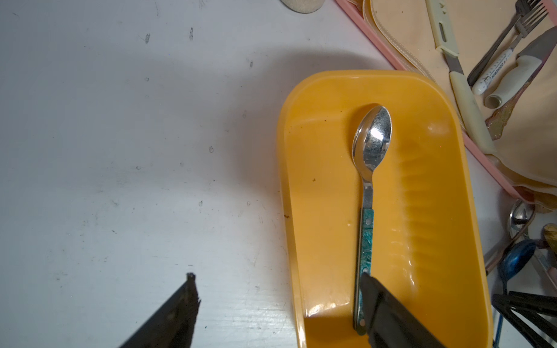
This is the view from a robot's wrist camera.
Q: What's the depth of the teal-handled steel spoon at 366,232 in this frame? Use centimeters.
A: 21.0
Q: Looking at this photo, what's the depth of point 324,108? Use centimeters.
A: 20.4
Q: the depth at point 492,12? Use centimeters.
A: 27.8
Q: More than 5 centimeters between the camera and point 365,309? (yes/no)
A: yes
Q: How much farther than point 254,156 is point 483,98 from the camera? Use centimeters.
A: 5.5
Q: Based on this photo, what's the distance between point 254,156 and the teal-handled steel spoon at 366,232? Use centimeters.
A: 13.5
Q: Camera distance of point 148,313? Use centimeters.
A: 17.7
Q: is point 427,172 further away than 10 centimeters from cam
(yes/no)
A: yes
